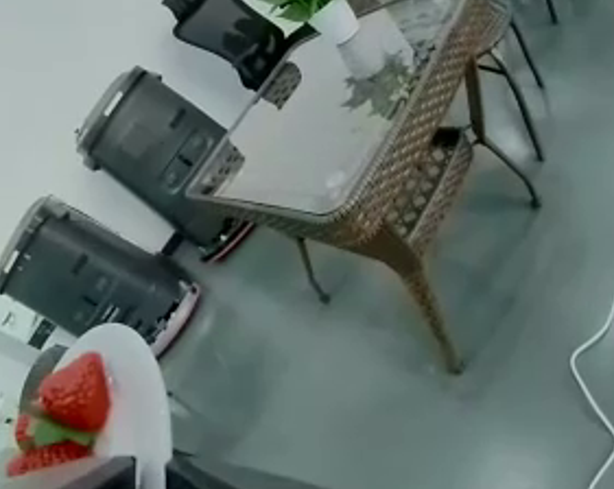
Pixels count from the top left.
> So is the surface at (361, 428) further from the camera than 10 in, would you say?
yes
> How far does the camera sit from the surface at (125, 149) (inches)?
56.8 in
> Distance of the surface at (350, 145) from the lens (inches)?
22.1 in
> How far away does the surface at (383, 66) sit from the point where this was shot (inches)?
25.6 in
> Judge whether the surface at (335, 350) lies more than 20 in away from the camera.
yes
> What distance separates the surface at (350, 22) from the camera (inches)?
30.6 in
